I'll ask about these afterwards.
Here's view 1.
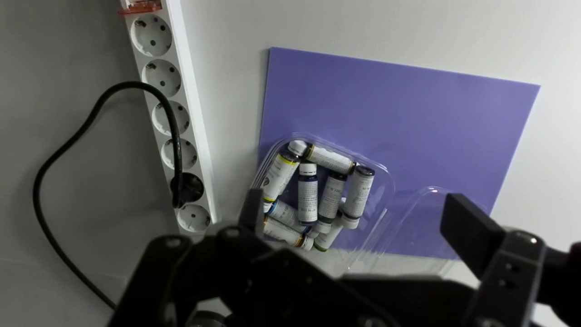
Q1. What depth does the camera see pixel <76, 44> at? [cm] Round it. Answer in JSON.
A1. {"answer_cm": 37}

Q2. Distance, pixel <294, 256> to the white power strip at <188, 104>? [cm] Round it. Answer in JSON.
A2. {"answer_cm": 30}

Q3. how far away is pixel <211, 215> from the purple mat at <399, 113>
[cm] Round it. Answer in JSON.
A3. {"answer_cm": 26}

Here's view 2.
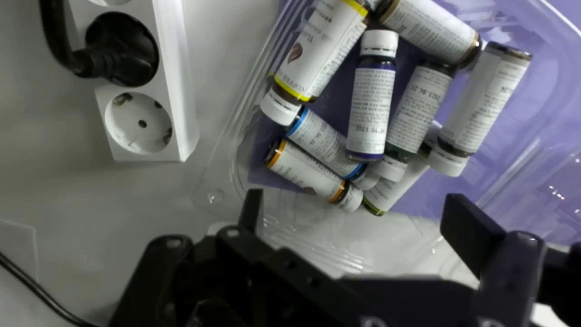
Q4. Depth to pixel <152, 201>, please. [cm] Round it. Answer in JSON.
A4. {"answer_cm": 27}

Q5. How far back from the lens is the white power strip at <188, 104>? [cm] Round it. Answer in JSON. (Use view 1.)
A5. {"answer_cm": 36}

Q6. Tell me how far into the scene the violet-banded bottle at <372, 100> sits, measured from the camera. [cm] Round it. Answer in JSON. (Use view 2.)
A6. {"answer_cm": 20}

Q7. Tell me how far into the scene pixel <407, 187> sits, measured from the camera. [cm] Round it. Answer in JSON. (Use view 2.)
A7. {"answer_cm": 24}

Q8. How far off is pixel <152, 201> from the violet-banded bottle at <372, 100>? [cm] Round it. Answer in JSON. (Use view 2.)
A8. {"answer_cm": 19}

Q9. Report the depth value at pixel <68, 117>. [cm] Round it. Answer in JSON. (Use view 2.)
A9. {"answer_cm": 24}

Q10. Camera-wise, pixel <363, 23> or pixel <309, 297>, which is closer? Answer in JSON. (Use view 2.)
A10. {"answer": "pixel <309, 297>"}

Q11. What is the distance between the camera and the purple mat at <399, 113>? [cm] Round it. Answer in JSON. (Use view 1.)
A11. {"answer_cm": 40}

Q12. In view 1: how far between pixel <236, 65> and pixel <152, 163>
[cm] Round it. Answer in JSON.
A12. {"answer_cm": 16}

